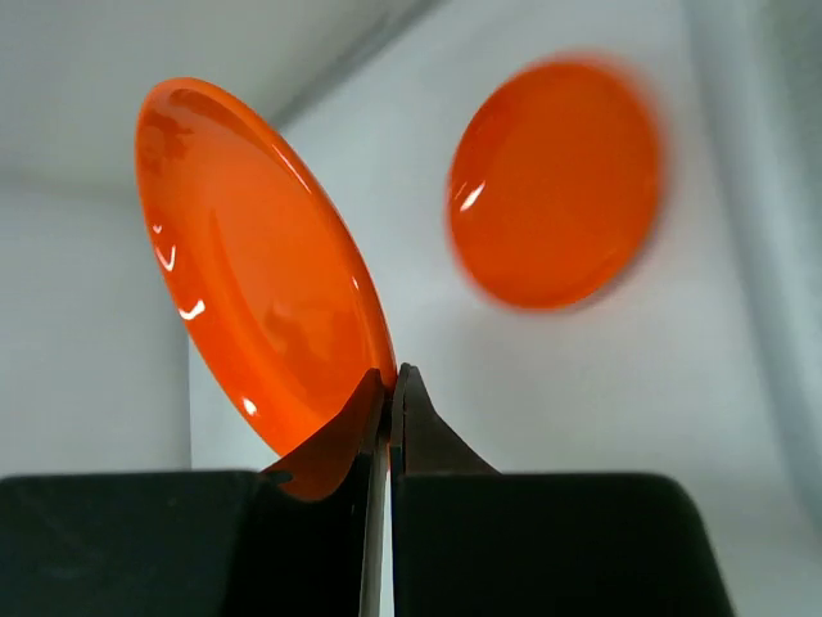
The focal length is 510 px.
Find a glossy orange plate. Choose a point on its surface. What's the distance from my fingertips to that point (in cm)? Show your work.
Where the fingertips would meet: at (395, 378), depth ≈ 14.9 cm
Glossy orange plate: at (555, 179), depth ≈ 31.0 cm
Forward = object depth − fingertip depth = 31.0 − 14.9 = 16.1 cm
Right of the fingertips ≈ 9.2 cm
Down from the fingertips ≈ -10.0 cm
Straight-line distance = √(forward² + right² + down²) = √(16.1² + 9.2² + (-10.0)²) = 21.1 cm
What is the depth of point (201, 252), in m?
0.226
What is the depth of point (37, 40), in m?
0.456
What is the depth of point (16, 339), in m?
0.738
